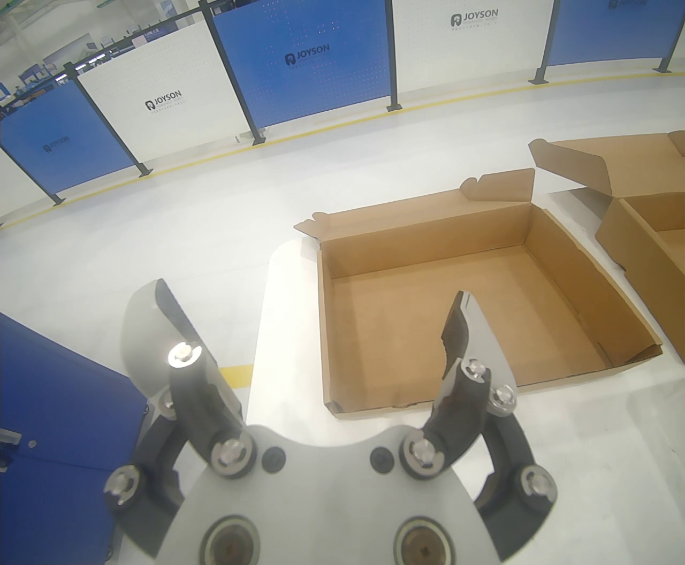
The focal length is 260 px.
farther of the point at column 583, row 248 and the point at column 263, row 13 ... point at column 263, row 13
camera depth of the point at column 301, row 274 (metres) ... 0.5
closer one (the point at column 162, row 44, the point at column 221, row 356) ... point at column 221, row 356
